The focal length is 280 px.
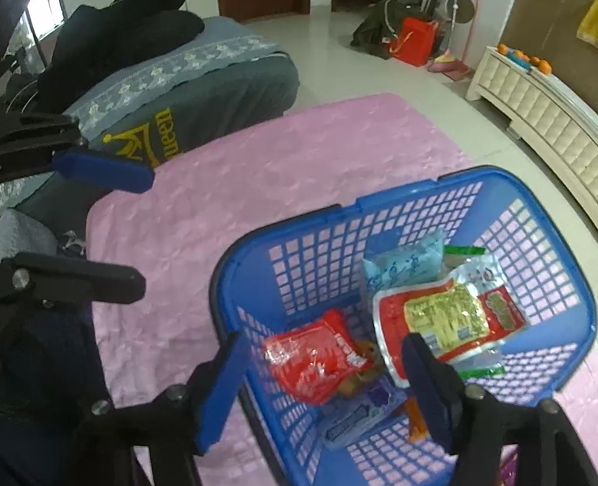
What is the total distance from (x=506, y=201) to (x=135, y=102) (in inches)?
27.12

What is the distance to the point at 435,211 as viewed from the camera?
20.0cm

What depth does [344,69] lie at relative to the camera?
4.375 ft

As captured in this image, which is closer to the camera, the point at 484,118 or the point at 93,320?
the point at 93,320

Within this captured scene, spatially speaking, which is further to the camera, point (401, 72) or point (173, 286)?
point (401, 72)

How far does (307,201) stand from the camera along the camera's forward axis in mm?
322

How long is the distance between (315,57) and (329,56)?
84 millimetres

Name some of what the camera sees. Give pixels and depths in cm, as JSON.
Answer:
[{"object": "red packet", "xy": [312, 362], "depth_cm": 19.3}, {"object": "red-and-yellow packet", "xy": [449, 318], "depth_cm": 19.7}, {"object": "blue plastic basket", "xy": [497, 190], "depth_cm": 19.5}]

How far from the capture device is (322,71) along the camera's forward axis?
1317 millimetres

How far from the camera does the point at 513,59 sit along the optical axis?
0.847m

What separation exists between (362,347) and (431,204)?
126 mm

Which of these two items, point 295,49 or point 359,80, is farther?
point 295,49

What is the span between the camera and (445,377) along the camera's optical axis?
0.076 metres

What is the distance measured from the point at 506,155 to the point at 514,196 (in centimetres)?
117.0

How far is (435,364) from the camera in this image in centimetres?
8.4

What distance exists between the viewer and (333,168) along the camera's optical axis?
0.349 meters

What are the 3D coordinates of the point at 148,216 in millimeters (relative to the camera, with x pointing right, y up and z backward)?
(-191, 36, -320)

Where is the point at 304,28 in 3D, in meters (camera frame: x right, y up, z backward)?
(-0.005, 1.698, -1.747)
